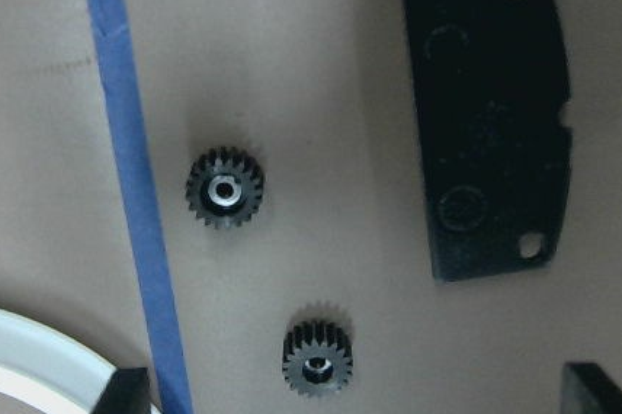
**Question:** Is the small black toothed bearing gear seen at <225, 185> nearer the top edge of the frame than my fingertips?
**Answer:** Yes.

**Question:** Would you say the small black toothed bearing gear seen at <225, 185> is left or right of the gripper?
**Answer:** Looks like left.

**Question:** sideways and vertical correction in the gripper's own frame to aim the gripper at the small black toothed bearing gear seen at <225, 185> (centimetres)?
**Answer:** The in-plane displacement from the gripper axis to the small black toothed bearing gear seen at <225, 185> amounts to 3.3 cm left and 4.1 cm up.

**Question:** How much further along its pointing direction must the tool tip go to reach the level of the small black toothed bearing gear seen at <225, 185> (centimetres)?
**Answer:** The small black toothed bearing gear seen at <225, 185>: 3.4 cm.

